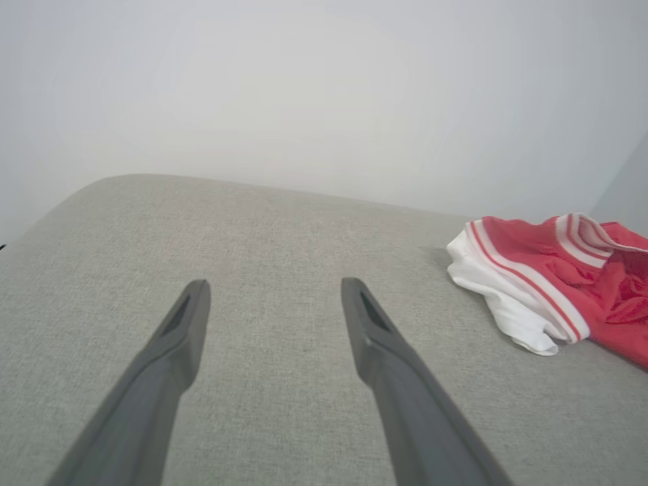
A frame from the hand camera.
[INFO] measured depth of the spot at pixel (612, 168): 759 mm
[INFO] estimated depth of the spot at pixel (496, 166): 722 mm
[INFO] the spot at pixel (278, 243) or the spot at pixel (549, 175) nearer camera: the spot at pixel (278, 243)
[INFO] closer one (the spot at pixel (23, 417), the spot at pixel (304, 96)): the spot at pixel (23, 417)
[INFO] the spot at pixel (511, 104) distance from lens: 655 mm
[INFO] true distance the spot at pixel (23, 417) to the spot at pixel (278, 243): 244 mm
